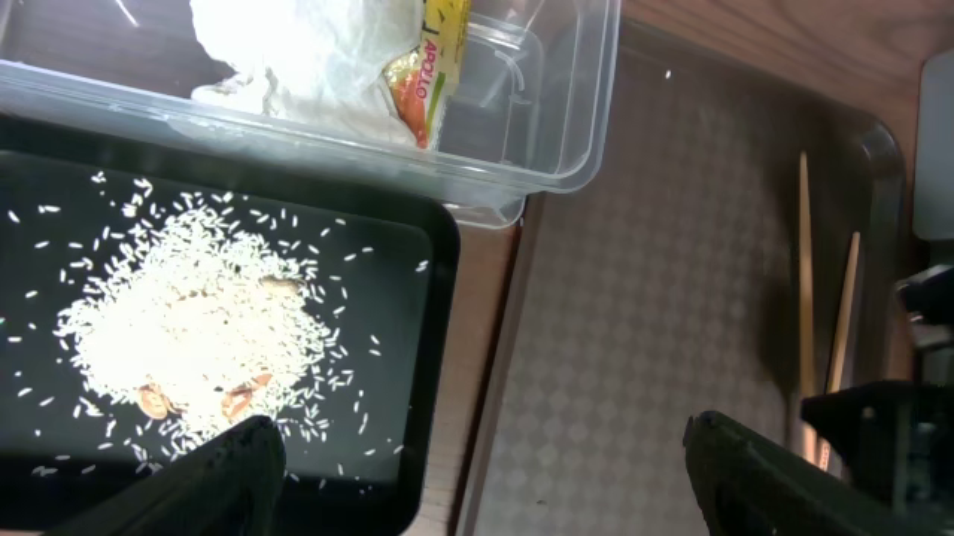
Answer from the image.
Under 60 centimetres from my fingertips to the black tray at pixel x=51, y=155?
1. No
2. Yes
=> 2
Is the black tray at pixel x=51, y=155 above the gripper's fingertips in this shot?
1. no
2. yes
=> 2
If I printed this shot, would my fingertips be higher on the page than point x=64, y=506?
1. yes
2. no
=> 1
